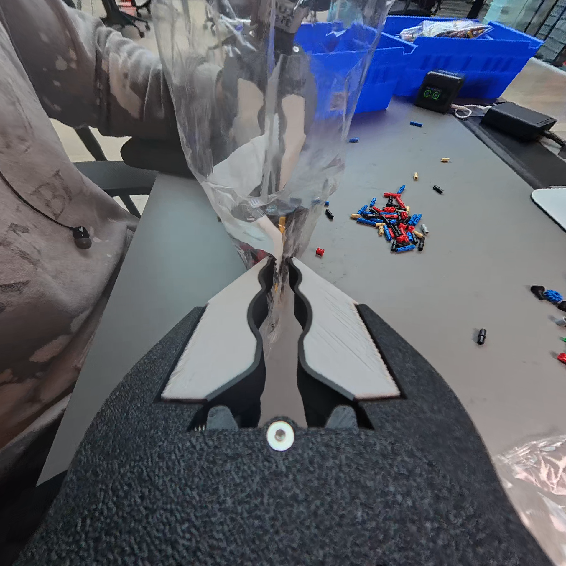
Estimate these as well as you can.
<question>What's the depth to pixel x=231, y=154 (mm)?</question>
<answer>Roughly 112 mm</answer>
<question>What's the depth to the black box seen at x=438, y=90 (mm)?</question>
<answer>Roughly 500 mm</answer>
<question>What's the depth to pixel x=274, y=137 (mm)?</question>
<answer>Roughly 101 mm</answer>
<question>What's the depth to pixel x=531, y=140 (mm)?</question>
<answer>Roughly 460 mm</answer>
